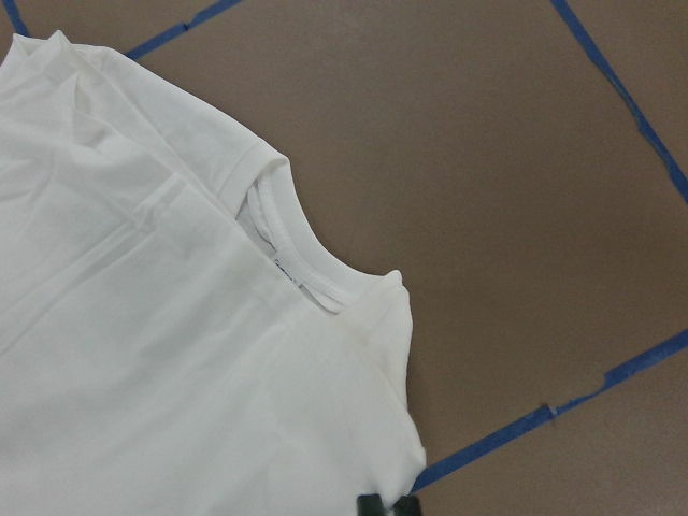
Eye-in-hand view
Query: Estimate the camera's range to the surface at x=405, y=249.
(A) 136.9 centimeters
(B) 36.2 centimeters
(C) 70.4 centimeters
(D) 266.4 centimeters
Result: B
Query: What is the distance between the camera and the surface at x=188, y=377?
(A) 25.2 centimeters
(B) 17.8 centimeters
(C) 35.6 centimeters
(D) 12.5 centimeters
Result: C
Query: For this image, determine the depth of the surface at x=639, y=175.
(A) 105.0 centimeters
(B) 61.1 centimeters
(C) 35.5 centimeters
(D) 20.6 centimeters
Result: C
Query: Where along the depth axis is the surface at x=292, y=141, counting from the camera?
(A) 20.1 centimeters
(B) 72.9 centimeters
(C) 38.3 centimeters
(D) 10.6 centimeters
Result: C
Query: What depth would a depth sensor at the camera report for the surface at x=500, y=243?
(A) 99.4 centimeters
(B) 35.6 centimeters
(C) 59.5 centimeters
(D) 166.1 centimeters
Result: B
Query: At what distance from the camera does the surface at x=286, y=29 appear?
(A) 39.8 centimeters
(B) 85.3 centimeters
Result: A
